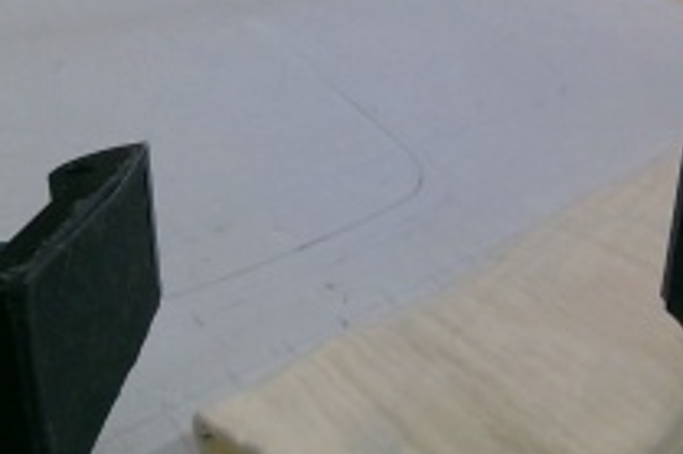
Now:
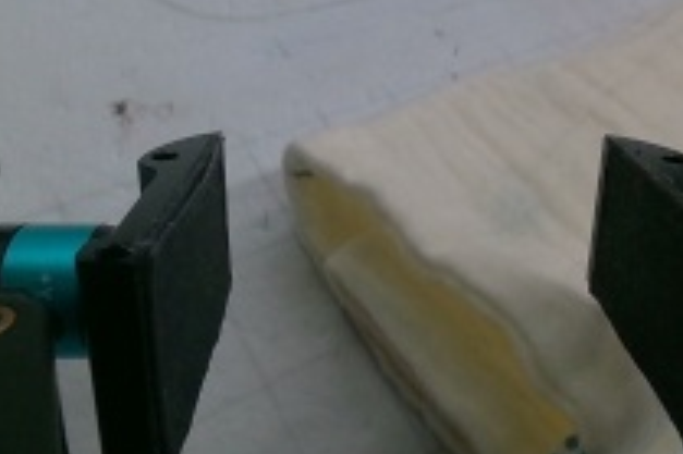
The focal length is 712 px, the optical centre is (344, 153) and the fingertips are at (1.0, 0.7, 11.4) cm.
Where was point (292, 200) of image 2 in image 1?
out of view
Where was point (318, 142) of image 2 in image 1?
[216, 410]
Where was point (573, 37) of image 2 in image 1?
[445, 272]
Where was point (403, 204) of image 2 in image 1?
out of view
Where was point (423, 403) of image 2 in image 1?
out of view
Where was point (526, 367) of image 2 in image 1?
out of view
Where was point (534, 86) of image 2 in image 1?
[397, 332]
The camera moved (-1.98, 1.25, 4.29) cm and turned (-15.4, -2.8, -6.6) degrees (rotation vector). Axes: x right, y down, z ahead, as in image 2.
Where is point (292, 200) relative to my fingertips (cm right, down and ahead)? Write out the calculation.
In image 1: out of view, so can't triangulate
Estimated depth: about 12.9 cm
Right of the camera = (x - centre x) * depth / focal length = (292 - 344) * 12.9 / 712 = -0.9 cm
Down from the camera = (y - centre y) * depth / focal length = (200 - 153) * 12.9 / 712 = 0.9 cm
Offset = (right, down, depth) - fingertips = (-0.9, 0.9, 12.9) - (1.0, 0.7, 11.4) = (-1.9, 0.2, 1.5) cm
Would the fingertips close on that exact spot? maybe
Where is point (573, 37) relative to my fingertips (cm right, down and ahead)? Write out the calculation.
In image 1: (445, 272)
Lens distortion: small
Corrected for the turn = (445, 272) rotated by (15.4, 2.8, 6.6) degrees = (476, 93)
Shift in x = 476 - 573 = -97 px
Pixels from centre = 476 - 344 = 132 px
Depth = (focal length * move right - pixels from centre * move ahead) / shift = (712 * (-1.98) - 132 * 4.29) / (-97) = (-1409.76 - 566.28) / (-97) = -1976.04 / (-97) = 20.4 cm
Right of the camera = (x - centre x) * depth / focal length = (573 - 344) * 20.4 / 712 = 6.6 cm
Down from the camera = (y - centre y) * depth / focal length = (37 - 153) * 20.4 / 712 = -3.3 cm
Offset = (right, down, depth) - fingertips = (6.6, -3.3, 20.4) - (1.0, 0.7, 11.4) = (5.6, -4.0, 9.0) cm
Would the fingertips close on that exact spot? no
